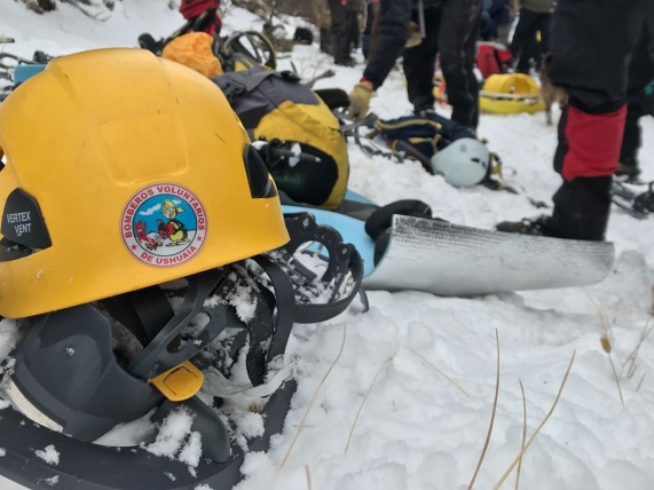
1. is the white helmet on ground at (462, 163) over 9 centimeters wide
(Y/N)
Y.
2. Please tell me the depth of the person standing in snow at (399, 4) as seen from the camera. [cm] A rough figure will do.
311 centimeters.
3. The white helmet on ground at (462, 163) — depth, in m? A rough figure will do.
3.15 meters.
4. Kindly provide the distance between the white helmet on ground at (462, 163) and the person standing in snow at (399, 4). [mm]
704 millimeters.
